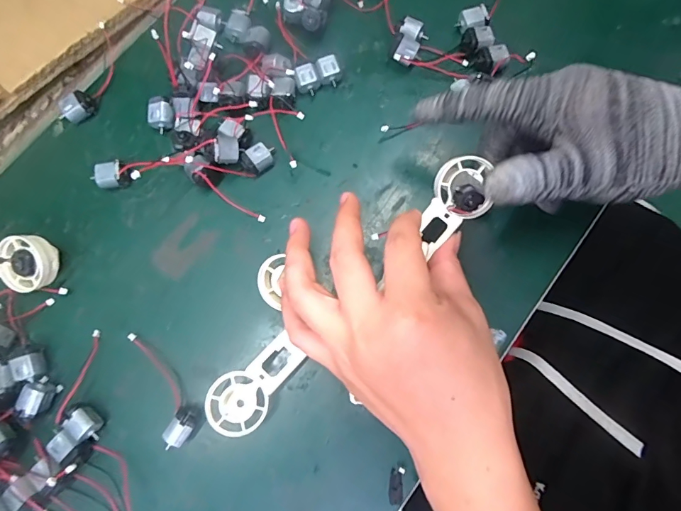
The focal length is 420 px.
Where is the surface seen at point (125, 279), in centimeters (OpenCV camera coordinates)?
(-16.4, 1.8, 31.8)

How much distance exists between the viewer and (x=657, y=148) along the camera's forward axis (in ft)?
0.73

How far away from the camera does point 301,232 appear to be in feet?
0.89

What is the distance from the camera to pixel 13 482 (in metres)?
0.28

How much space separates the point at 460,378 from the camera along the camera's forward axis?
215mm

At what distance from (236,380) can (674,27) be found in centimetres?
46.4

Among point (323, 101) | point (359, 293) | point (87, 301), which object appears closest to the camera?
point (359, 293)

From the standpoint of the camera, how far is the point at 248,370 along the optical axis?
0.29 m

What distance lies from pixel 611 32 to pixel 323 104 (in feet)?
0.90

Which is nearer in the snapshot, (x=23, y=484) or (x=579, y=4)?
(x=23, y=484)

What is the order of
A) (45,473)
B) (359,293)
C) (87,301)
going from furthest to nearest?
(87,301)
(45,473)
(359,293)

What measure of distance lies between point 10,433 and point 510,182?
361 mm

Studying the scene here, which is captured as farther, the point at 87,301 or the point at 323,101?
the point at 323,101

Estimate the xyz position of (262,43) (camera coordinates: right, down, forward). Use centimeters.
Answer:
(-6.4, -17.5, 34.4)

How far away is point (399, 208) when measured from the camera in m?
0.33

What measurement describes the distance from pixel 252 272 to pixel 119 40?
0.752 ft

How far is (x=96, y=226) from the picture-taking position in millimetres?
326

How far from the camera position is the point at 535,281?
0.32 m

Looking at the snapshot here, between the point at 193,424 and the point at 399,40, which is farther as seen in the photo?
the point at 399,40

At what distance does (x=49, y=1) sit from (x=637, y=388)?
1.974 ft

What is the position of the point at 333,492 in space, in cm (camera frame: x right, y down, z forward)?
(-0.5, 16.5, 29.0)

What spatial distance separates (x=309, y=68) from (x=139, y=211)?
0.18 meters

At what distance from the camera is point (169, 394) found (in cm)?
30.0
